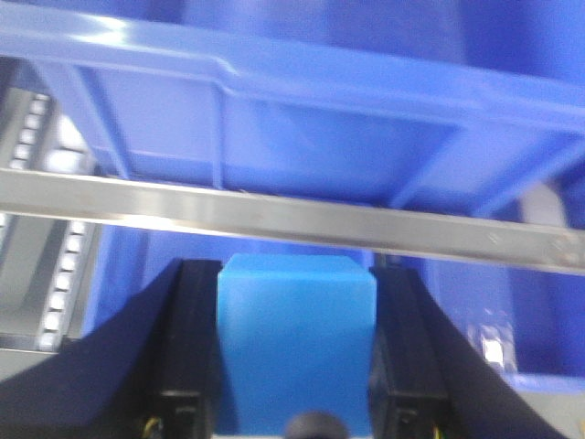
What's the as-the-crow-flies distance from the surface at 271,124 to the surface at 471,27?
0.294 metres.

Between the surface at 116,176 and the surface at 471,27, which is at greater depth?
The surface at 471,27.

What's the as-the-crow-flies distance from the surface at 143,107 to the surface at 420,210?
0.232 metres.

Please estimate how far the surface at 116,176 lies from the surface at 163,223.
0.049 metres.

